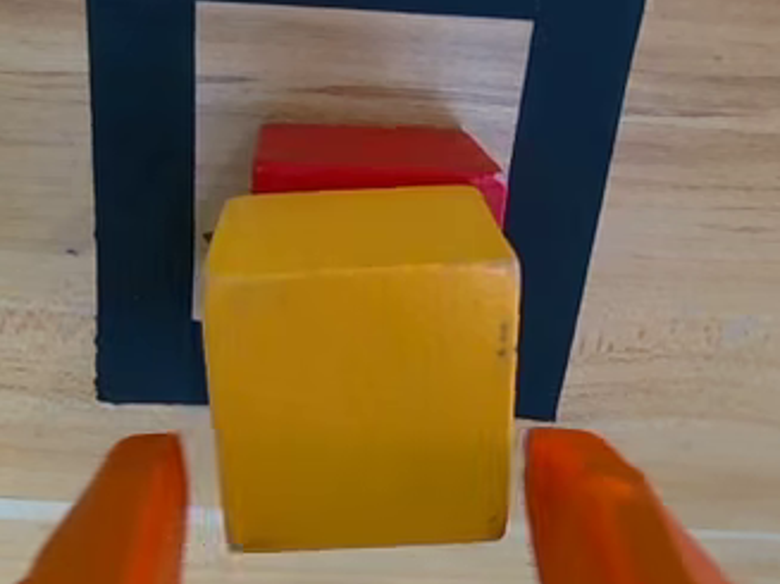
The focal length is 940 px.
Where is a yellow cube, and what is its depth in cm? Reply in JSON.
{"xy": [358, 308], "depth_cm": 11.0}
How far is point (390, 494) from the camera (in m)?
0.12
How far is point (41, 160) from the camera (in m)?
0.18
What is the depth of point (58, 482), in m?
0.21
